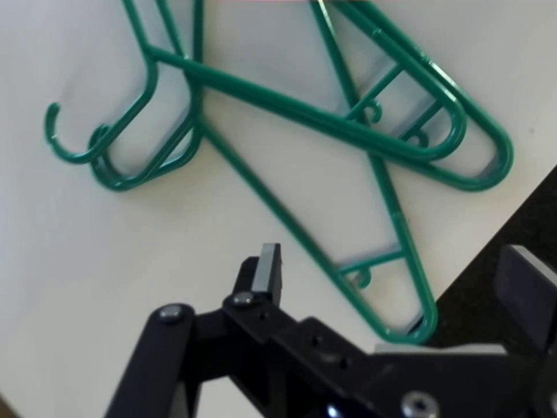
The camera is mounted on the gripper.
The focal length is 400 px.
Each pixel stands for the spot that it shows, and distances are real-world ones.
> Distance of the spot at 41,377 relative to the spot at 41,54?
29.7 cm
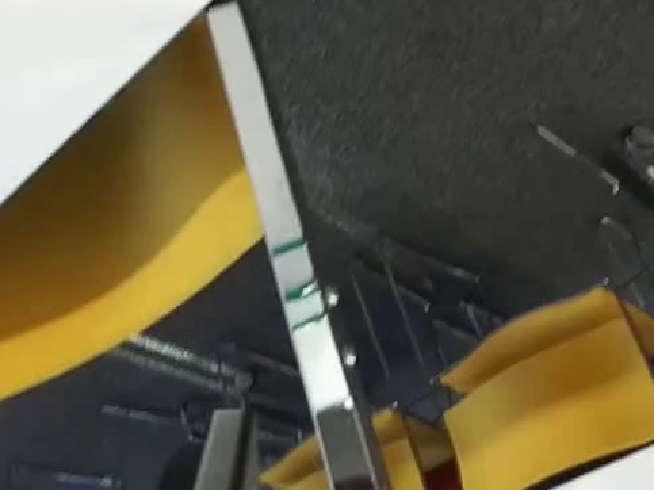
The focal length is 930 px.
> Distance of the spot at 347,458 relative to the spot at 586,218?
214.6 cm
